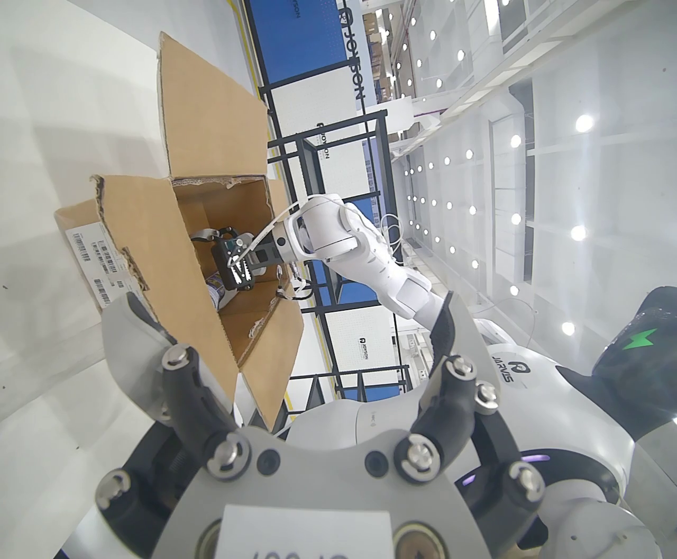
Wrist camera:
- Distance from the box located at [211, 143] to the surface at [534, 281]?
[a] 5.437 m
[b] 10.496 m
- [a]
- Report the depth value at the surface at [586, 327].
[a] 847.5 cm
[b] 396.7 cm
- [b]
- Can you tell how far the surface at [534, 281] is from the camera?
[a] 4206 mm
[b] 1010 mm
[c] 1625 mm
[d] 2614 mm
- [a]
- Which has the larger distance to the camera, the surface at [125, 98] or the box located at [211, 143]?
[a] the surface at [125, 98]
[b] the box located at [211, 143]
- [a]
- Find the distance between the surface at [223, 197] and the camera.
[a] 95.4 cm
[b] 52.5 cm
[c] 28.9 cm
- [b]
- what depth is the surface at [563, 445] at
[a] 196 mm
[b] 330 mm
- [b]
